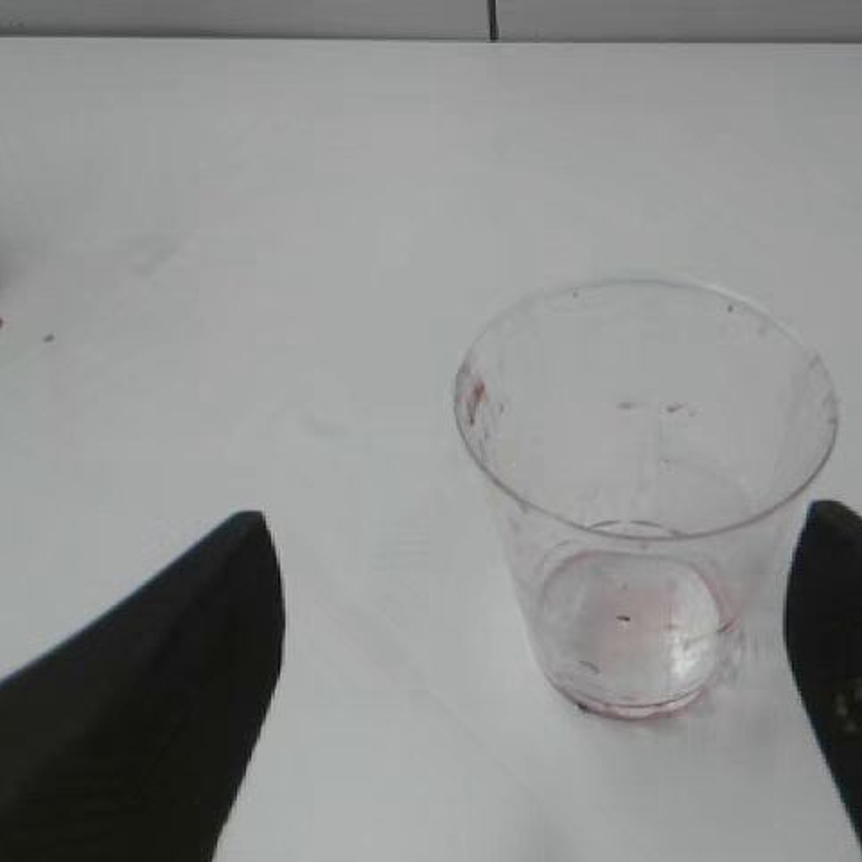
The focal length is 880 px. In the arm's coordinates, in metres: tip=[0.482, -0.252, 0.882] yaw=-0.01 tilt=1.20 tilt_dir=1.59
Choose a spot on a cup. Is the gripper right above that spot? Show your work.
Cup: at (647, 485)
Going straight down, the gripper lands at: (570, 840)
Gap right in the picture ~ 0.027 m
Gap up in the picture ~ 0.093 m
Picture right, in the arm's axes = (cos(yaw), sin(yaw)) = (cos(-0.01), sin(-0.01)) = (1.000, -0.010)
Picture up, in the arm's axes = (-sin(yaw), cos(yaw)) = (0.010, 1.000)
Move = gap right * picture right + gap up * picture up = 0.027 * (1.000, -0.010) + 0.093 * (0.010, 1.000) = (0.028, 0.093) m
New position = tip + move = (0.482, -0.252) + (0.028, 0.093) = (0.510, -0.159) m
Distance to move = sqrt(0.028**2 + 0.093**2) = 0.097 m
Lined up (within 0.02 m)? 0.097 >= 0.02, so no
